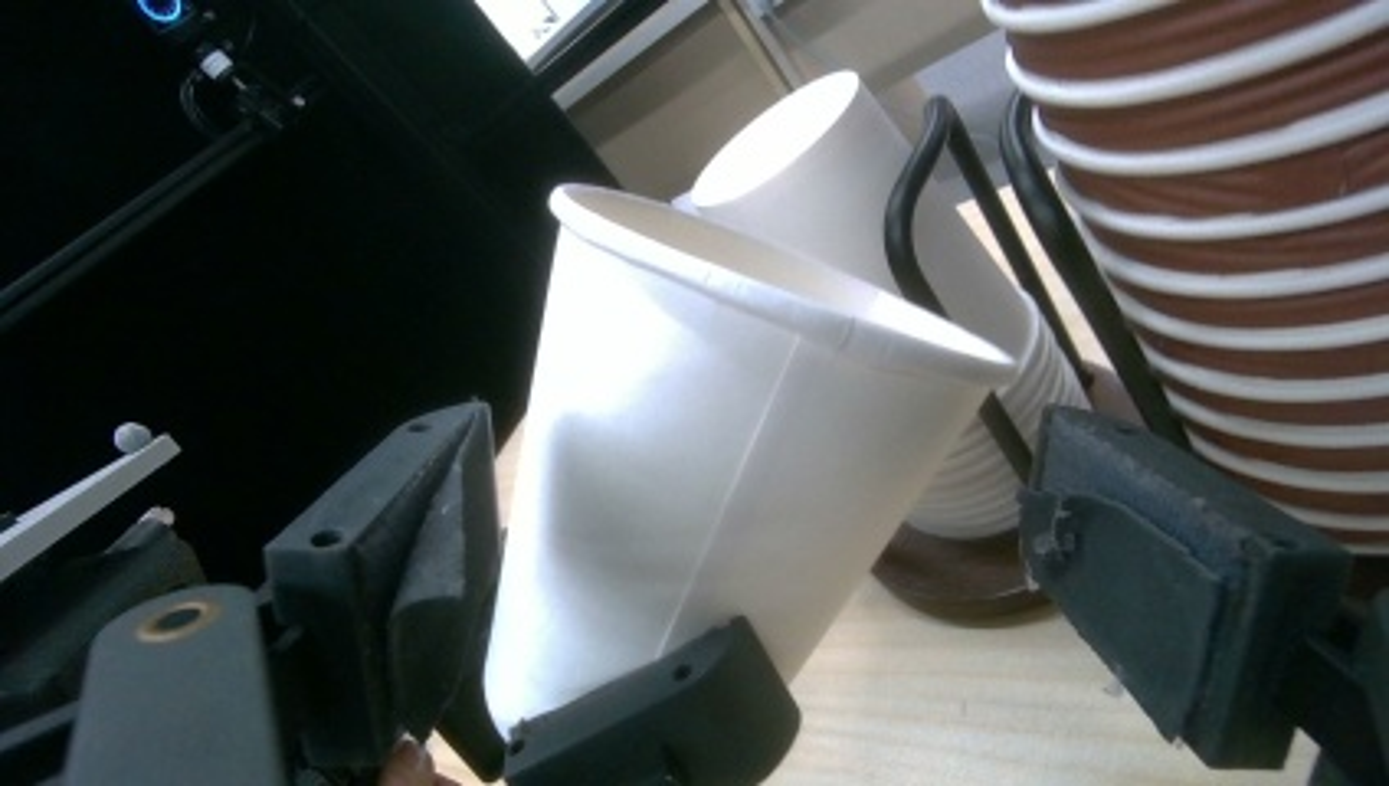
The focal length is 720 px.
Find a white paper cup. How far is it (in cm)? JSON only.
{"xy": [755, 397], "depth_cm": 8.6}
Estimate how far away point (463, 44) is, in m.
1.190
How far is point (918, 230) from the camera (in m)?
0.182
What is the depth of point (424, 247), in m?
1.360
